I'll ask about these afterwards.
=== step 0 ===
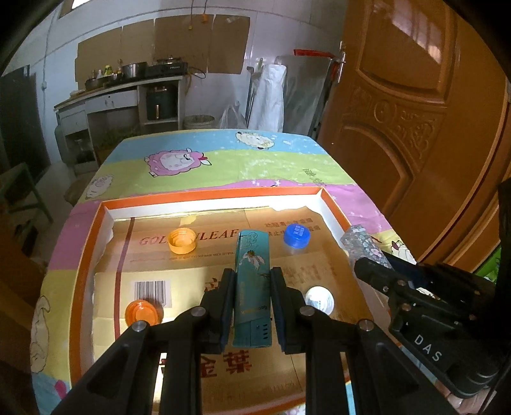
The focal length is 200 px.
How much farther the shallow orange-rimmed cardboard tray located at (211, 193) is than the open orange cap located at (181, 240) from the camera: 1.4 in.
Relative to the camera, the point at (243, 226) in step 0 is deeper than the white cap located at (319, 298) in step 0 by 2.7 in.
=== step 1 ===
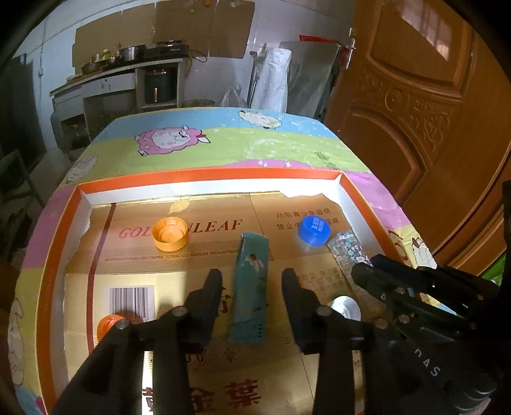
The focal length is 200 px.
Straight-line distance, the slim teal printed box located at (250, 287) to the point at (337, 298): 2.5 in.
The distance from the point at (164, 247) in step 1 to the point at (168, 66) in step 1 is 59.9 in.
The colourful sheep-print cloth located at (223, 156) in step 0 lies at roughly 14.0 in from the camera.
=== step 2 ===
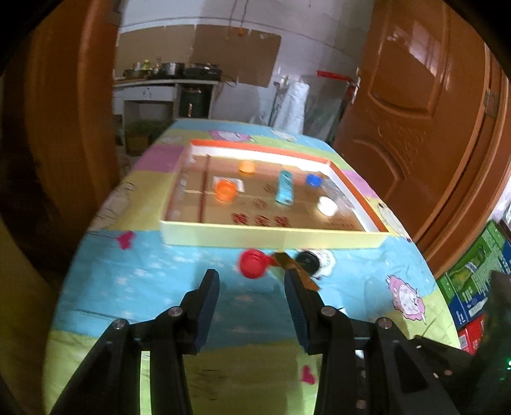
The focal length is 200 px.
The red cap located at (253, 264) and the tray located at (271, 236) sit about 1.3 in from each other.
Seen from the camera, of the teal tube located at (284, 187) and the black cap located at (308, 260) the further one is the teal tube.
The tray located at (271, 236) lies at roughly 7.8 in from the camera.
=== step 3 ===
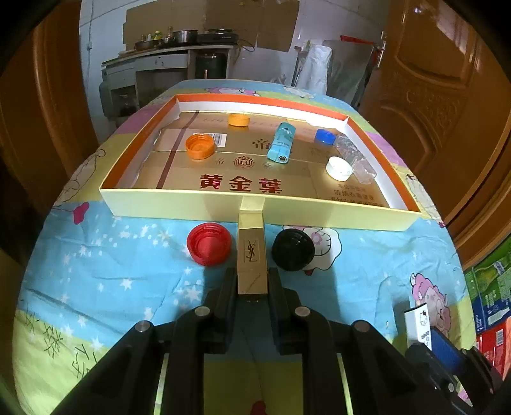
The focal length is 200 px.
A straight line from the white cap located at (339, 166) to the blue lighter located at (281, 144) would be 2.7 in long.
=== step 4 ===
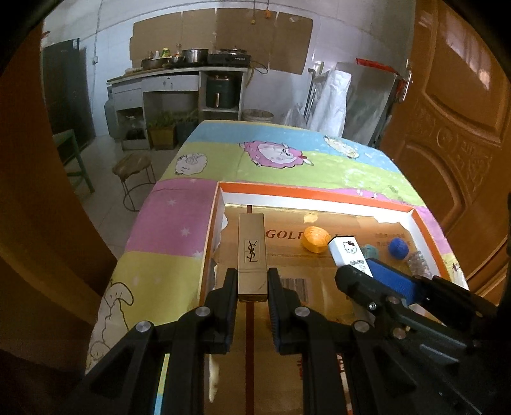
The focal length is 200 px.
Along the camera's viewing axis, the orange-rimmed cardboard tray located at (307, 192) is 8.6 in out.
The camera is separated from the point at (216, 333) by 2.8 in.
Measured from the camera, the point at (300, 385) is 4.3 in away.
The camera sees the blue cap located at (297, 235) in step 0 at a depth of 8.4 in.
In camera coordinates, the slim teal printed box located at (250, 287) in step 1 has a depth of 4.8 in.
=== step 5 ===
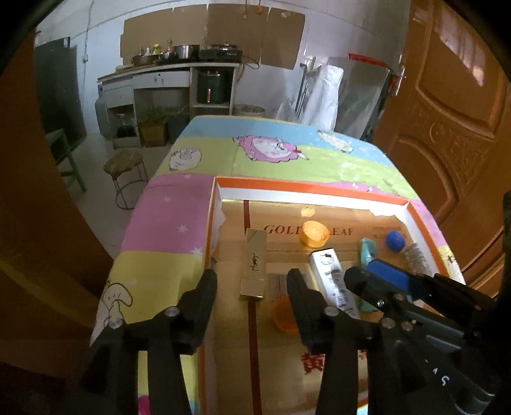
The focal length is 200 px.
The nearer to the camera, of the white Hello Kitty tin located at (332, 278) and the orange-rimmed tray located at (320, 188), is the white Hello Kitty tin.
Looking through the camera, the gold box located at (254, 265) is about 5.9 in away.
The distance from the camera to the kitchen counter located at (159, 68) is 37.6 in.
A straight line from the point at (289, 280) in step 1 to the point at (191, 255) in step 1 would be 3.1 in long.
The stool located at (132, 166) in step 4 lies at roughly 35.4 in from the camera.
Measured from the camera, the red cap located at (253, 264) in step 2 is 7.3 in away.
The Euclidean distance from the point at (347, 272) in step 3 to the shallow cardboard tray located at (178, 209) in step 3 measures 5.3 in.
